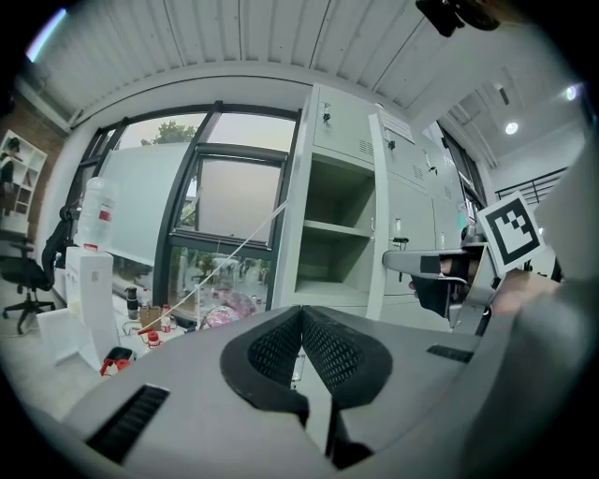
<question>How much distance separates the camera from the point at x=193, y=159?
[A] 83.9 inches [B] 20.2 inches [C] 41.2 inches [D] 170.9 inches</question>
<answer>[C]</answer>
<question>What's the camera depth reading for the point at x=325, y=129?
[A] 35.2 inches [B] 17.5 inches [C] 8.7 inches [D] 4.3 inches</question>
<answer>[B]</answer>
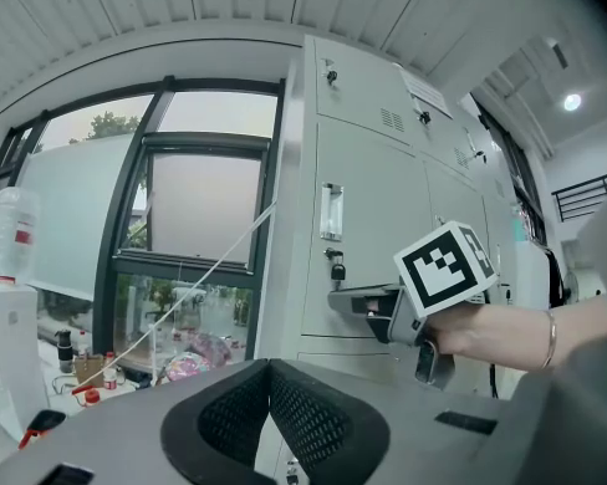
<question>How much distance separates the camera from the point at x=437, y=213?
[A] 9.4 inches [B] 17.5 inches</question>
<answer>[B]</answer>
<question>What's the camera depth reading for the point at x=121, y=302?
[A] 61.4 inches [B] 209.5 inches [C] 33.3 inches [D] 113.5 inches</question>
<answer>[C]</answer>
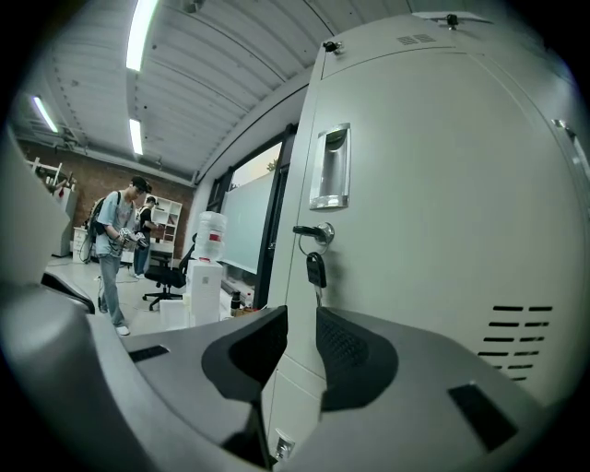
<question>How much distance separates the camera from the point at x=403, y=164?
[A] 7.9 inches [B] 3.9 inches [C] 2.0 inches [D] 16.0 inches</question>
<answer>[B]</answer>
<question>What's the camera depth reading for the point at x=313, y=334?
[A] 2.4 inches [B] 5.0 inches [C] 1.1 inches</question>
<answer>[B]</answer>
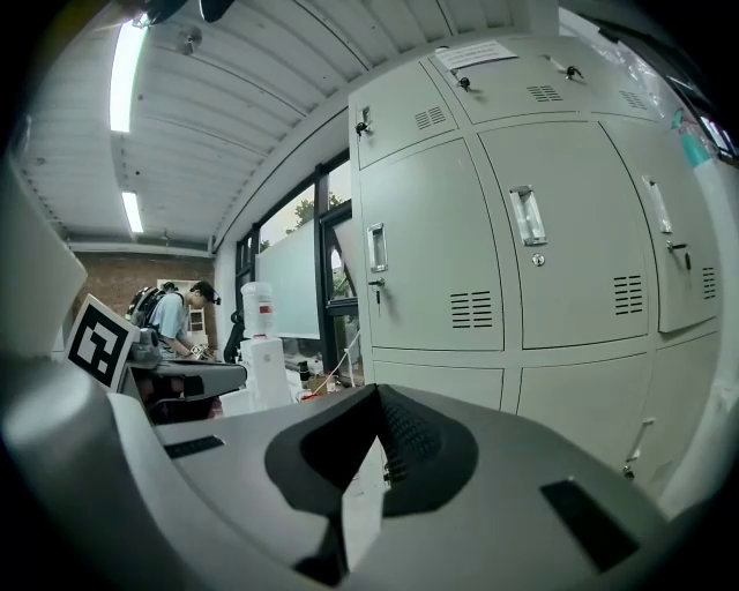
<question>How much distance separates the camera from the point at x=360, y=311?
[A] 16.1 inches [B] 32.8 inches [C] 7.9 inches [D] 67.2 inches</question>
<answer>[A]</answer>
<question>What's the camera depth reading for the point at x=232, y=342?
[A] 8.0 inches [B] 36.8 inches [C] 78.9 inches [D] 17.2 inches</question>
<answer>[C]</answer>
